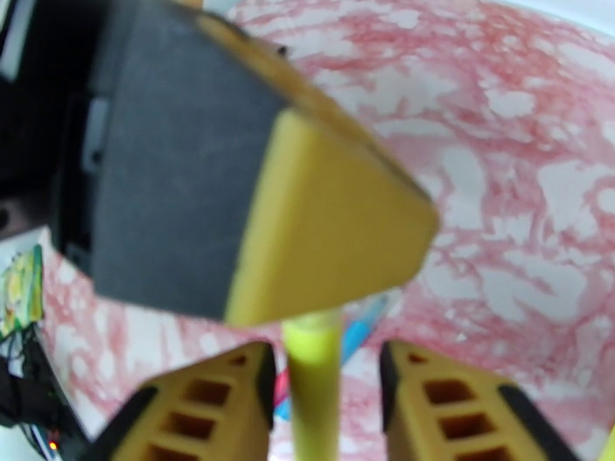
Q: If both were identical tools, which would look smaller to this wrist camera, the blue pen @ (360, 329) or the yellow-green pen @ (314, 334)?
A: The blue pen.
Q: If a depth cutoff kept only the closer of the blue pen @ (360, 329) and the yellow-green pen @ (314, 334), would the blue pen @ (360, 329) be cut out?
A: Yes.
